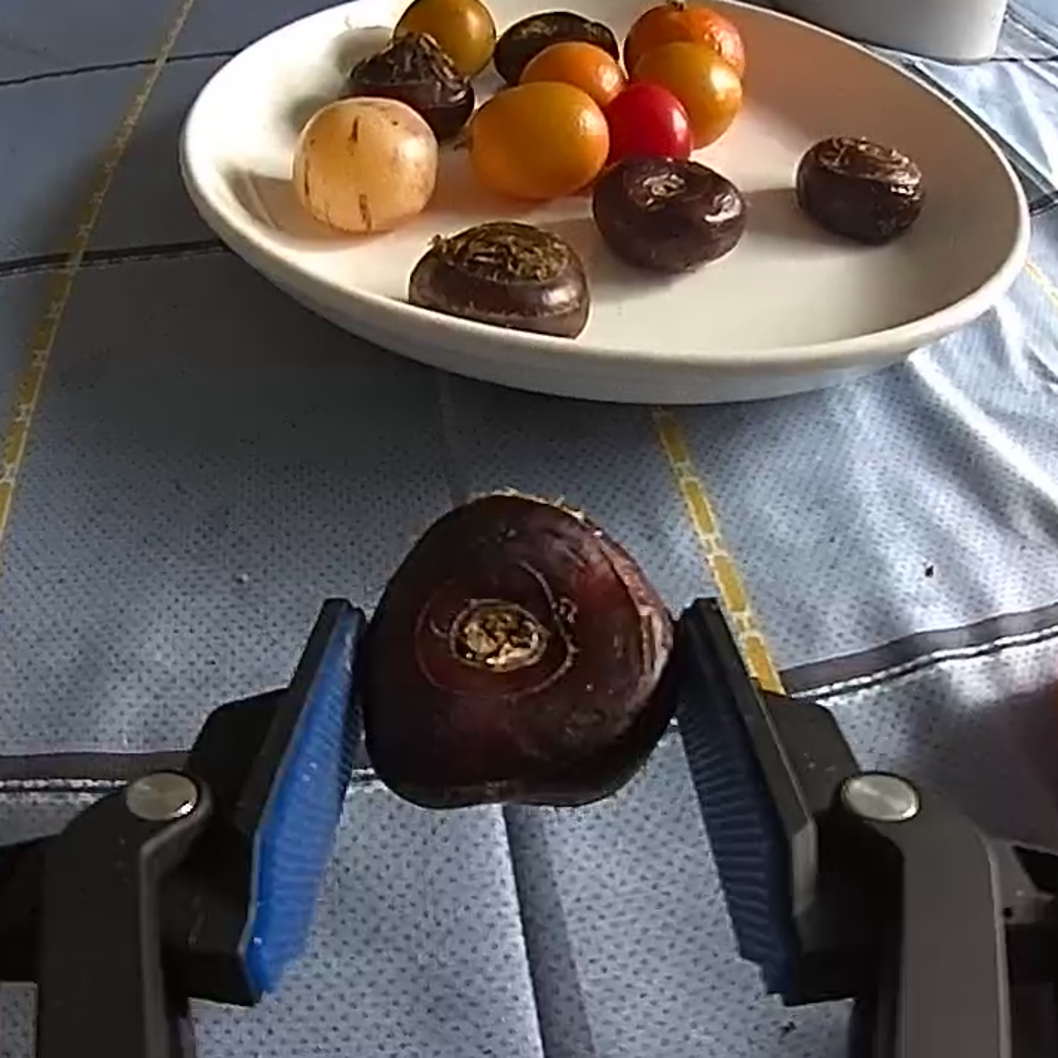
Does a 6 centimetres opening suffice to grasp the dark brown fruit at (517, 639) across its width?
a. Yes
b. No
a. Yes
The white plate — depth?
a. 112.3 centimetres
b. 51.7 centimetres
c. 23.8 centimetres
c. 23.8 centimetres
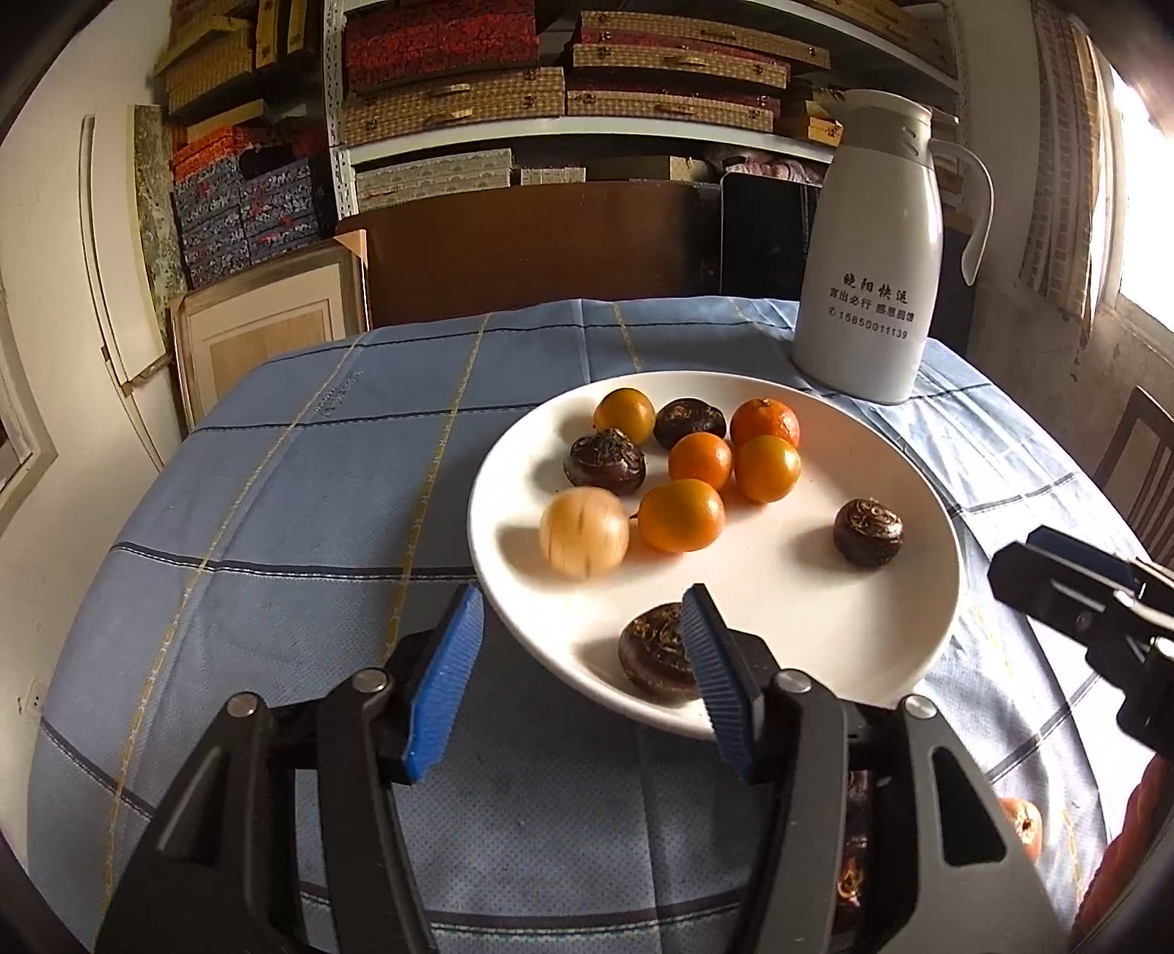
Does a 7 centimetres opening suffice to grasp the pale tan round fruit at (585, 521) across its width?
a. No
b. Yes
b. Yes
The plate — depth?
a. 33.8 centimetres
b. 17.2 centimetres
b. 17.2 centimetres
